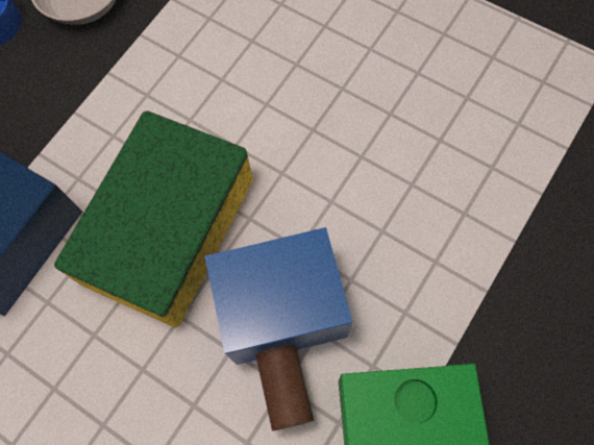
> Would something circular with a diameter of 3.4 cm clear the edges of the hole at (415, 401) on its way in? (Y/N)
N
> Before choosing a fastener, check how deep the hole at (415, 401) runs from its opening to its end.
0.7 cm
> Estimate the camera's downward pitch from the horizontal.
69 degrees
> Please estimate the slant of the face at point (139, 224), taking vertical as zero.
90 degrees
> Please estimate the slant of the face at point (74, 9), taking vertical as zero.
90 degrees
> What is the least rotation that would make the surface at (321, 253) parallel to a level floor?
0 degrees
